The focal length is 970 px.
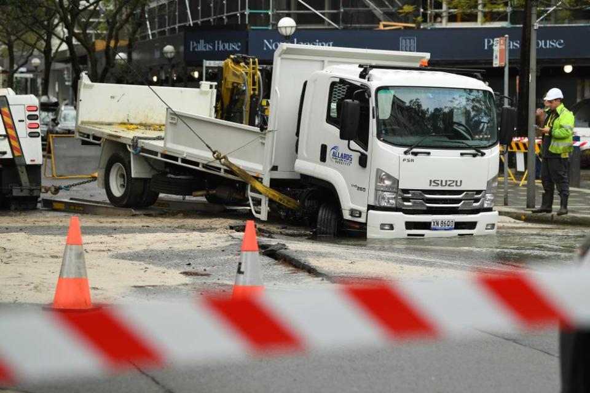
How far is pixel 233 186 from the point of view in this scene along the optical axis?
1558 centimetres

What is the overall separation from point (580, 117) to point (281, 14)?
11493 mm

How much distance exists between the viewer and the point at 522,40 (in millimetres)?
26016

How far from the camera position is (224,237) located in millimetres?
12539

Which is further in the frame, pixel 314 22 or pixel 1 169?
pixel 314 22

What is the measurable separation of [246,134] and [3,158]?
4559mm

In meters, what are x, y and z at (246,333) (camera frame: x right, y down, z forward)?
(-0.18, 0.51, 3.66)

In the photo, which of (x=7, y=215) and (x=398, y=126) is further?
(x=7, y=215)

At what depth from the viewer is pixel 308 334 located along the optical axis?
361 cm

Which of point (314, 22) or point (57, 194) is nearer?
point (57, 194)

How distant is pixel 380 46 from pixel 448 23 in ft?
10.5

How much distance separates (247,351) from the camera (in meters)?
3.77

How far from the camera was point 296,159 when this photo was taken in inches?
558

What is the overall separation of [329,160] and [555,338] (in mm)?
6664

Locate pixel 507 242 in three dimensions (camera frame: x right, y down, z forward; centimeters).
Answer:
(280, 61, 1279)

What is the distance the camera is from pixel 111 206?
16.5 metres

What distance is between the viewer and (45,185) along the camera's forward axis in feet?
74.7

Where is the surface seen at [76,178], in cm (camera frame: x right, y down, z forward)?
(-546, -45, 2433)

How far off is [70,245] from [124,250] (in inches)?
161

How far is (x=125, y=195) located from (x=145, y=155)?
1089mm

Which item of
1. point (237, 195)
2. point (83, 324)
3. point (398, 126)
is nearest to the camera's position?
point (83, 324)

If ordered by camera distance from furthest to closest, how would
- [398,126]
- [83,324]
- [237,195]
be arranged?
[237,195] → [398,126] → [83,324]

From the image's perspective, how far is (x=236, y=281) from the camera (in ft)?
24.5
